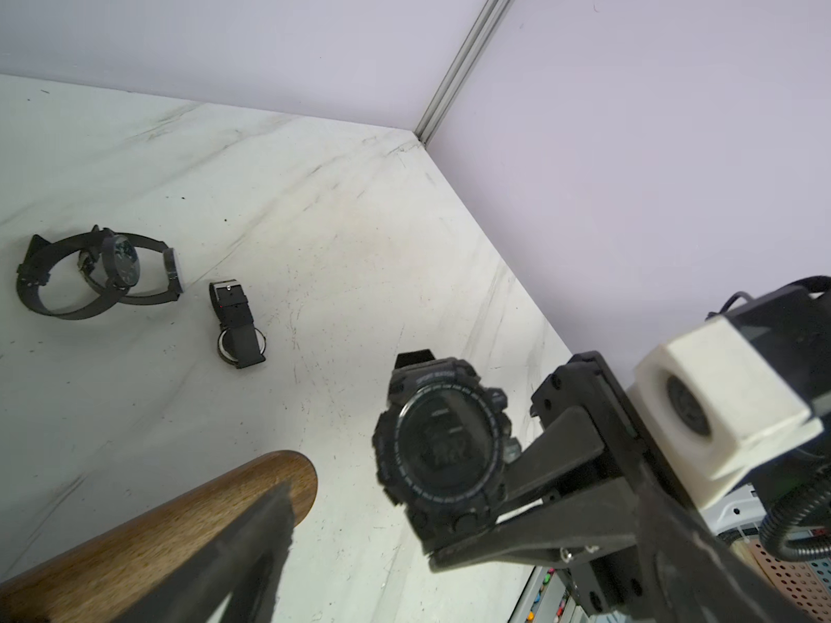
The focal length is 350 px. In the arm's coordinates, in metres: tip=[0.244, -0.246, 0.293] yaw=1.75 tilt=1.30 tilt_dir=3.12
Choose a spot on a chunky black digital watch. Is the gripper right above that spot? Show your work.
Chunky black digital watch: at (444, 436)
Where the gripper would land: (249, 608)
Gap right in the image ≈ 0.005 m
Gap up in the image ≈ 0.028 m
Image right, in the arm's axes = (cos(yaw), sin(yaw)) = (cos(1.75), sin(1.75)) = (-0.178, 0.984)
Image up, in the arm's axes = (-sin(yaw), cos(yaw)) = (-0.984, -0.178)
Move = gap right * image right + gap up * image up = 0.005 * (-0.178, 0.984) + 0.028 * (-0.984, -0.178) = (-0.028, 0.000) m
New position = tip + move = (0.244, -0.246) + (-0.028, 0.000) = (0.216, -0.246) m
Length of the move = sqrt((-0.028)^2 + 0.000^2) = 0.028 m
Lined up (within 0.02 m)? 0.028 >= 0.02, so no
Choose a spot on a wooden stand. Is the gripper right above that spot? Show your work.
Wooden stand: at (183, 528)
Where the gripper would land: (249, 608)
Gap right in the image ≈ -0.062 m
Gap up in the image ≈ 0.023 m
Image right, in the arm's axes = (cos(yaw), sin(yaw)) = (cos(1.75), sin(1.75)) = (-0.178, 0.984)
Image up, in the arm's axes = (-sin(yaw), cos(yaw)) = (-0.984, -0.178)
Move = gap right * image right + gap up * image up = -0.062 * (-0.178, 0.984) + 0.023 * (-0.984, -0.178) = (-0.012, -0.065) m
New position = tip + move = (0.244, -0.246) + (-0.012, -0.065) = (0.232, -0.311) m
Length of the move = sqrt((-0.012)^2 + (-0.065)^2) = 0.066 m
Lined up (within 0.02 m)? 0.066 >= 0.02, so no
